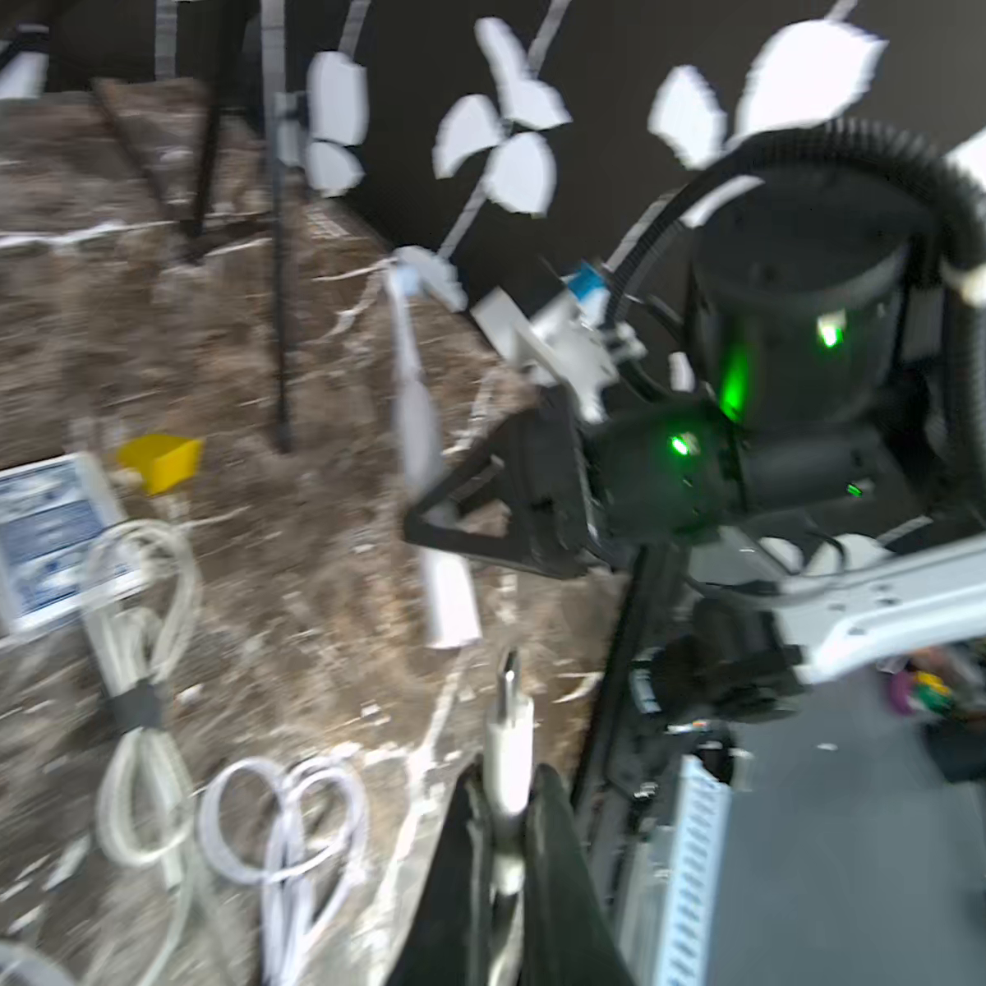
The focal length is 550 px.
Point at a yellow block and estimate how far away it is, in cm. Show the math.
Location: (166, 457)
Opposite edges: (137, 472), (196, 439)
Size in pixels = √((196 − 137)² + (472 − 439)²) = 68 px
Actual size ≈ 4.3 cm
Distance = focal length × actual size ÷ size in pixels = 550 × 4.3 ÷ 68 = 34.8 cm
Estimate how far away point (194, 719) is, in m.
0.32
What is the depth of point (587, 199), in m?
0.61
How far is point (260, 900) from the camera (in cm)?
29.5
